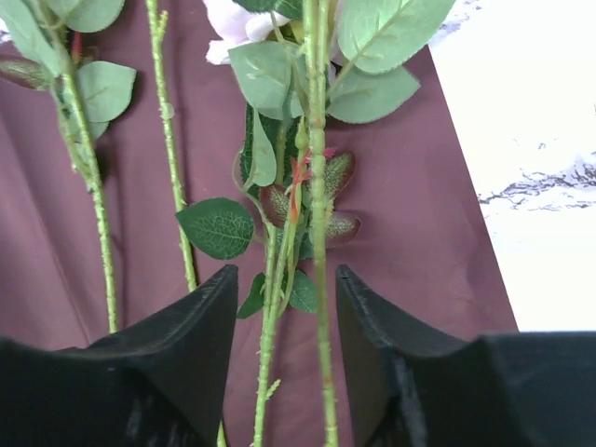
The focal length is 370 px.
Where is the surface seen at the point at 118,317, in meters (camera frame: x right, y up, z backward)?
(-0.120, -0.060, -0.240)

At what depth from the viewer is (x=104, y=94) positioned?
20.7 cm

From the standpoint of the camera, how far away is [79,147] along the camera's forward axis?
0.690 ft

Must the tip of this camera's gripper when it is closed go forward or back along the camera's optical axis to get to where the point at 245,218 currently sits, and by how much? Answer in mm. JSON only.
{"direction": "forward", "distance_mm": 41}

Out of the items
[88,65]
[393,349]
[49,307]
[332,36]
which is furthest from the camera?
[49,307]

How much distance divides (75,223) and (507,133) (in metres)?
0.262

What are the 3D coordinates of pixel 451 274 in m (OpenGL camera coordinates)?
(0.083, -0.027, -0.201)

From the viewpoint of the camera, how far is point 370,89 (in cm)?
17.4

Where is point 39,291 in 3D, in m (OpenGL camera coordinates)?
(-0.180, -0.046, -0.249)

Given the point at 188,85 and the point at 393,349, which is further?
the point at 188,85

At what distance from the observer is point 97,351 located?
6.7 centimetres

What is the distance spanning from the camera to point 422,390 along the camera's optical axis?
0.165ft

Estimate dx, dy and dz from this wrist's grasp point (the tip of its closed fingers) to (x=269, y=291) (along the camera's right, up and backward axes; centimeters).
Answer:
(-1.1, -1.6, -4.8)

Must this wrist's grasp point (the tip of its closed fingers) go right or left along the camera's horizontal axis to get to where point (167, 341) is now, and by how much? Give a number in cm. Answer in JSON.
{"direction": "left", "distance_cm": 2.2}

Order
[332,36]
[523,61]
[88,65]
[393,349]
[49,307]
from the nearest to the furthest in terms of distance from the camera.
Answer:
[393,349]
[332,36]
[523,61]
[88,65]
[49,307]

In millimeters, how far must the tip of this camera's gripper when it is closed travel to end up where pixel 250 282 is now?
75

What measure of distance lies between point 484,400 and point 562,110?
0.198 m

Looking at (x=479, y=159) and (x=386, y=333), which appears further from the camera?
(x=479, y=159)

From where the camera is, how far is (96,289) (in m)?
0.240

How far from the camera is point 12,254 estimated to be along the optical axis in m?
0.248

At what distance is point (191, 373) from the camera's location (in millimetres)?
87

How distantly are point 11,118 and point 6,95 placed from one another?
14mm

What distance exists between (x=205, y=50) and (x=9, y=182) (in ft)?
0.525

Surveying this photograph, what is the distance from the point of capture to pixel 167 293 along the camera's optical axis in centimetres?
23.2

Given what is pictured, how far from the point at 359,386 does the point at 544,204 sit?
156 millimetres

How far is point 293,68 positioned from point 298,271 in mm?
105

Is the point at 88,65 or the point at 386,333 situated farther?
the point at 88,65
